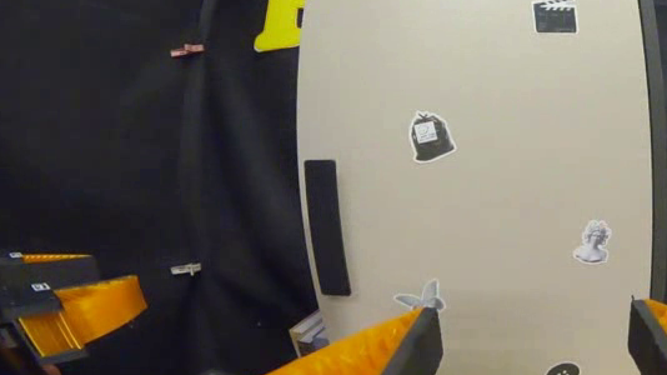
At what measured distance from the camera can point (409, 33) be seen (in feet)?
1.121

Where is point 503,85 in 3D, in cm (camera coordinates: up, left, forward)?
(10.4, -15.0, 32.3)

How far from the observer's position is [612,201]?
306 mm

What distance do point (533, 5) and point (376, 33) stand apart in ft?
0.506

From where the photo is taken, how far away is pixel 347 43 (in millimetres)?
362

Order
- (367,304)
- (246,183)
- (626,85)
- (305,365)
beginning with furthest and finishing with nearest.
(246,183) > (367,304) > (626,85) > (305,365)

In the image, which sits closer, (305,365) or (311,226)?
(305,365)

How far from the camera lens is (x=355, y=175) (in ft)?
1.239

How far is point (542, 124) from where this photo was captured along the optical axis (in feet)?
1.042

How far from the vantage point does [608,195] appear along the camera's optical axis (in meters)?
0.307

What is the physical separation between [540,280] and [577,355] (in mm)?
117

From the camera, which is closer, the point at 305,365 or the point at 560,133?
the point at 305,365

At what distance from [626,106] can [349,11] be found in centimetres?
29.1

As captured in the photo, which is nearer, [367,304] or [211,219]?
[367,304]

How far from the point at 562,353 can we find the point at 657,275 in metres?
0.139

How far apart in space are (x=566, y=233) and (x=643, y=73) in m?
0.196

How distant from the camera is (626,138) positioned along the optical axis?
29.3cm

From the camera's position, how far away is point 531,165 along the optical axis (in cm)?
32.7

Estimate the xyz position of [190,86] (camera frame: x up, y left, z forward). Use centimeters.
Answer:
(26.7, 40.6, 100.5)

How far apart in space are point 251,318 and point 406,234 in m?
0.822

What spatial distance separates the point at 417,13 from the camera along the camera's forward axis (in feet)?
1.103

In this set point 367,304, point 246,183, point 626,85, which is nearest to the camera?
point 626,85

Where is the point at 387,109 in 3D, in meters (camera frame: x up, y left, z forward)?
(0.080, -0.048, 0.358)
